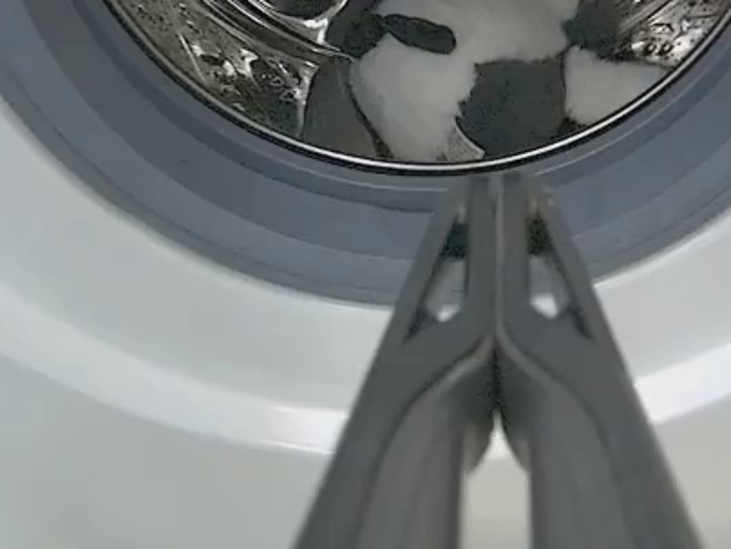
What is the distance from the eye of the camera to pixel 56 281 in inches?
15.86

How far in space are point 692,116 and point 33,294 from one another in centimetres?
29.3

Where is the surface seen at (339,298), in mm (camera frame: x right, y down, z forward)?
(-13, 10, 401)

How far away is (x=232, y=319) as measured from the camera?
1.352ft

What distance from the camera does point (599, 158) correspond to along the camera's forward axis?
40.3cm

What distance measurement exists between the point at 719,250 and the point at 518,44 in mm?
238

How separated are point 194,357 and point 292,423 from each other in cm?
5.5

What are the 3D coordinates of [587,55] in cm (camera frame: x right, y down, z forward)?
(15.2, -15.4, 60.2)

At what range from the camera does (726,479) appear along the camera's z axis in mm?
437

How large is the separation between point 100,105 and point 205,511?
0.714ft

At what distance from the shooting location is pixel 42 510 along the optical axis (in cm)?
47.7

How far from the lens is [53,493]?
0.468 meters

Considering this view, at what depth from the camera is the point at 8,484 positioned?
465mm

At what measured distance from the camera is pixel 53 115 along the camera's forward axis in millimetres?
346

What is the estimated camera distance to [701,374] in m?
0.403

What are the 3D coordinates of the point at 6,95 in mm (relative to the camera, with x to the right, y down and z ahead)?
(-132, -67, 342)

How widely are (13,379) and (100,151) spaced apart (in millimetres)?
119
